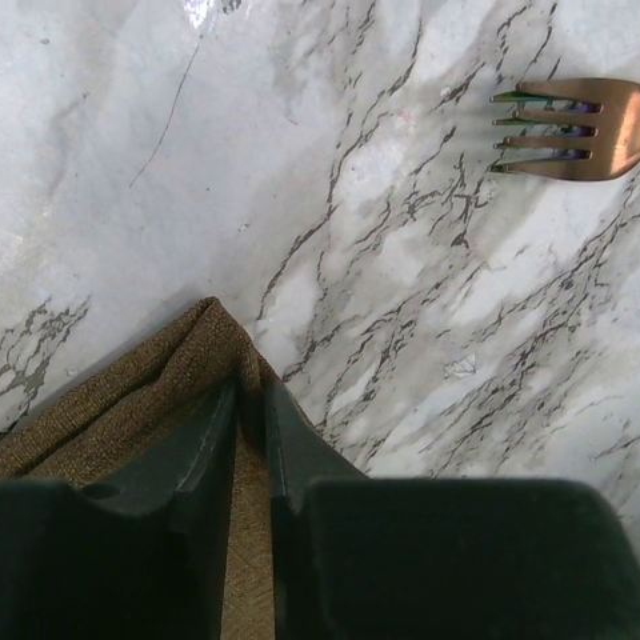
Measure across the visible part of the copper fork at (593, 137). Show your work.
True span ≈ 2.7 cm
Opposite edges: (593, 79), (593, 180)
Span in the image = 180 - 79 = 101 px
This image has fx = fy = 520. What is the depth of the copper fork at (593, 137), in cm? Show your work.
Distance from the camera = focal length · true span / span in the image = 520 · 2.7 / 101 = 13.9 cm
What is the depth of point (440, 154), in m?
0.140
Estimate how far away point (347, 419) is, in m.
0.168
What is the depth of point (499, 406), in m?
0.180
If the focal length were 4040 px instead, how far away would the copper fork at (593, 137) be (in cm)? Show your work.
Distance from the camera = focal length · true span / span in the image = 4040 · 2.7 / 101 = 108.0 cm
